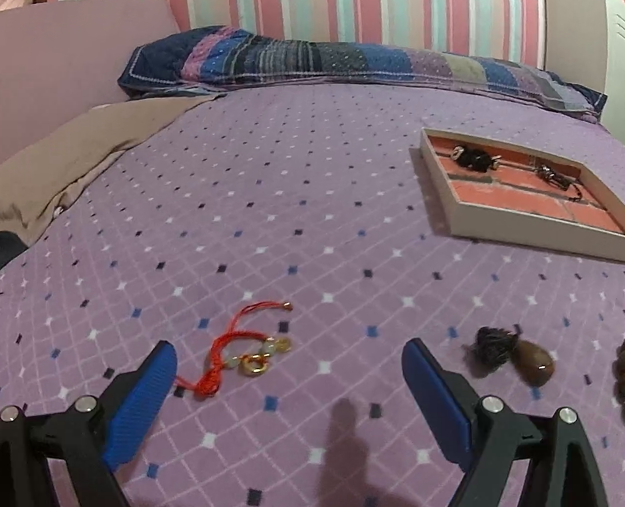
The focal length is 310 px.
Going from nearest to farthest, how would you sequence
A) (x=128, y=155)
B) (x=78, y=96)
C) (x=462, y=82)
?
1. (x=128, y=155)
2. (x=78, y=96)
3. (x=462, y=82)

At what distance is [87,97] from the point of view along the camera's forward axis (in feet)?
2.385

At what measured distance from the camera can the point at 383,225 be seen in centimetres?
27.1

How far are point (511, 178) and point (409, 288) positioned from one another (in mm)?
299

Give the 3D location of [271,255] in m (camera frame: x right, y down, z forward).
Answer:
(-0.032, 0.002, 0.239)

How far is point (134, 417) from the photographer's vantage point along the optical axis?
0.068 meters

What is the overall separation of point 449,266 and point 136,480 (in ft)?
0.839

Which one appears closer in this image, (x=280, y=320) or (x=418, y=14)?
(x=280, y=320)

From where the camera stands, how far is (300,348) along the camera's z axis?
0.567 feet

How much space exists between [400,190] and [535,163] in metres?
0.305

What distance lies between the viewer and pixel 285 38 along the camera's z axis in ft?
4.525

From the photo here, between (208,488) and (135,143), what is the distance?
623mm

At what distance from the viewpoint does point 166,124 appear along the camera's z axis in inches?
24.16

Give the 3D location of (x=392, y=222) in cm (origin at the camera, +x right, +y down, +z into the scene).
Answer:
(7.5, -2.9, 27.6)

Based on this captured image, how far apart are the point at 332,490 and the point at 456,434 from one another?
0.256 ft

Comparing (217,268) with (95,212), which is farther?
(95,212)

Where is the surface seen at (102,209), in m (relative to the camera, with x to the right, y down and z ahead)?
(-0.271, -0.059, 0.325)

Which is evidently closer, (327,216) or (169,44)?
(327,216)

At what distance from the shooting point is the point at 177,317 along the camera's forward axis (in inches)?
7.49

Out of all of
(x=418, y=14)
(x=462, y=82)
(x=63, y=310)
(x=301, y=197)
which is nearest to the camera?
(x=63, y=310)

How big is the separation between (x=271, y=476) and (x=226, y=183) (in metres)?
0.312

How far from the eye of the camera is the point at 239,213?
295mm

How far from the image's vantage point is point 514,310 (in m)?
0.188
